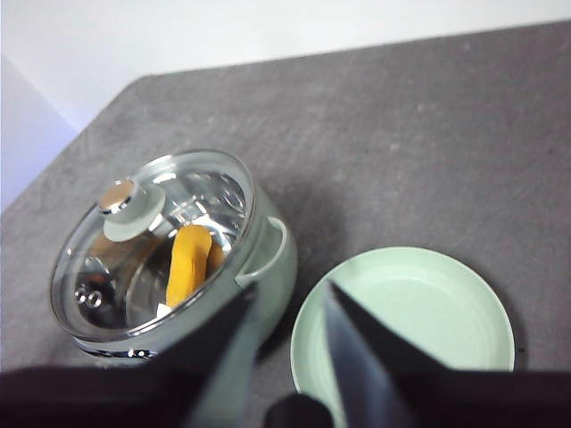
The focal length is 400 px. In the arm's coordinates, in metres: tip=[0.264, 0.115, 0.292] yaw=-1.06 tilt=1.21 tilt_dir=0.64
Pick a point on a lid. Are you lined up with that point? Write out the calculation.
Lid: pixel (110, 280)
Where the gripper would land if it went straight down: below the image
Offset right in the image ≈ -0.281 m
Offset up in the image ≈ 0.204 m
Image right, in the arm's axes = (cos(yaw), sin(yaw)) = (cos(-1.06), sin(-1.06)) = (0.489, -0.872)
Image up, in the arm's axes = (-sin(yaw), cos(yaw)) = (0.872, 0.489)
Move = offset right × image right + offset up × image up = -0.281 × (0.489, -0.872) + 0.204 × (0.872, 0.489) = (0.040, 0.345) m
Target = tip + move = (0.264, 0.115) + (0.040, 0.345) = (0.304, 0.460) m
Distance to move = √(0.040² + 0.345²) = 0.347 m
Lined up (within 0.02 m)? 0.347 ≥ 0.02, so no
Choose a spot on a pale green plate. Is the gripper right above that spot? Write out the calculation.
Pale green plate: pixel (429, 298)
Where the gripper would land if it went straight down: below the image
Offset right in the image ≈ 0.060 m
Offset up in the image ≈ 0.154 m
Image right, in the arm's axes = (cos(yaw), sin(yaw)) = (cos(-1.06), sin(-1.06)) = (0.489, -0.872)
Image up, in the arm's axes = (-sin(yaw), cos(yaw)) = (0.872, 0.489)
Move = offset right × image right + offset up × image up = 0.060 × (0.489, -0.872) + 0.154 × (0.872, 0.489) = (0.164, 0.023) m
Target = tip + move = (0.264, 0.115) + (0.164, 0.023) = (0.428, 0.138) m
Distance to move = √(0.164² + 0.023²) = 0.166 m
Lined up (within 0.02 m)? 0.166 ≥ 0.02, so no
